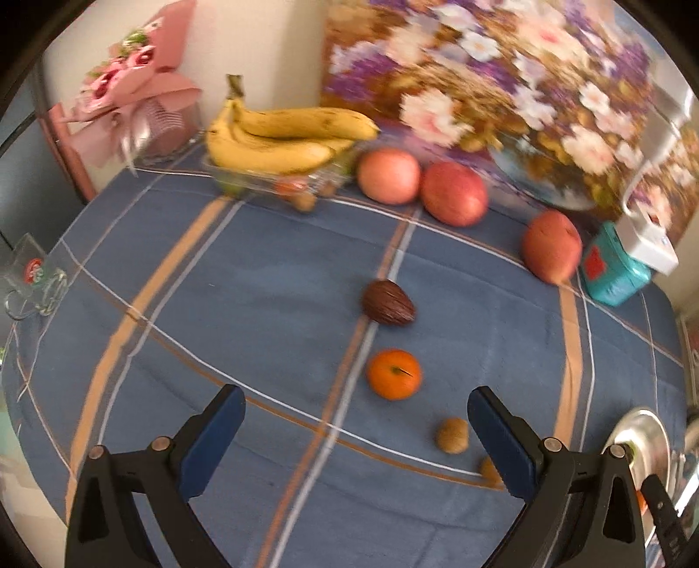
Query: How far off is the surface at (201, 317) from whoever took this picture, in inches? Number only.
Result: 8.4
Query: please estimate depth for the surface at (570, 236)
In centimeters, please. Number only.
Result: 20.4
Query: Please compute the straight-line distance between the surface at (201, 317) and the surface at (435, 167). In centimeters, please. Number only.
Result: 27.8
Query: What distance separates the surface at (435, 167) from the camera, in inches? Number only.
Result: 9.9
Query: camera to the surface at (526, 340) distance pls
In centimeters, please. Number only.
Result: 20.8
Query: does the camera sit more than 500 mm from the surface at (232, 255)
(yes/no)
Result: No.
